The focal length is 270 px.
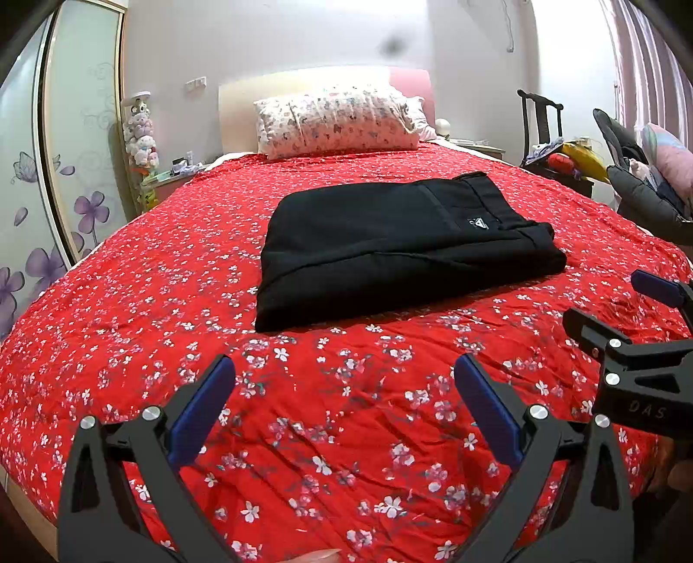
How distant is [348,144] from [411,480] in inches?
46.48

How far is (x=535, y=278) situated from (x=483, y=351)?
0.14 meters

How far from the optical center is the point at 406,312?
187mm

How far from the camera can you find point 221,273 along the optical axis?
28.1 centimetres

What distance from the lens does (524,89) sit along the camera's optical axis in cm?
151.2

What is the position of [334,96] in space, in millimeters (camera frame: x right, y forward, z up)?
(-51, 986, 842)

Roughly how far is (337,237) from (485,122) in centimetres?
223.1

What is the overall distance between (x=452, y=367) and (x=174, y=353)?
0.18m

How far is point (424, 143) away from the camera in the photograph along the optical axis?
136.7 centimetres

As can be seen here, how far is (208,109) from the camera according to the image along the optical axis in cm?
142.3

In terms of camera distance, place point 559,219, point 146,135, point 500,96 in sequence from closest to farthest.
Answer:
point 559,219 → point 146,135 → point 500,96

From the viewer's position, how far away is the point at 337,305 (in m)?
0.18

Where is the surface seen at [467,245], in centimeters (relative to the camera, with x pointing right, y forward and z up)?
(10.3, 20.8, 3.2)

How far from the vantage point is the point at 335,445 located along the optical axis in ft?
0.36

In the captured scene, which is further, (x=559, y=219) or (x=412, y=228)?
(x=559, y=219)

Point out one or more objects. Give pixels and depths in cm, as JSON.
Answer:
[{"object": "pants", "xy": [403, 247], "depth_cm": 20.2}, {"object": "bed", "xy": [130, 303], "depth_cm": 23.5}]

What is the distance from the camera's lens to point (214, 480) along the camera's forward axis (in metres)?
0.09

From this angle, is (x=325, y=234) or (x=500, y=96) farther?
(x=500, y=96)
